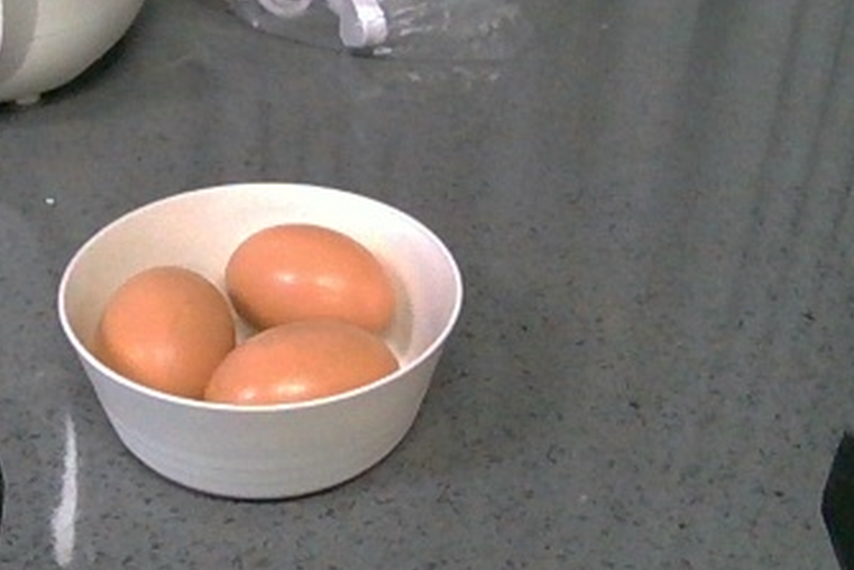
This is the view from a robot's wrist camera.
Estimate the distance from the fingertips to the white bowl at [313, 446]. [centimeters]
17.3 centimeters
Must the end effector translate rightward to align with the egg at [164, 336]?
no
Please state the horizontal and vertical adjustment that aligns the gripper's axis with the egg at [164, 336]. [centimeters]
5.1 centimeters left, 10.2 centimeters down
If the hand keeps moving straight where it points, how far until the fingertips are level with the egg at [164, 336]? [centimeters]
16.3 centimeters
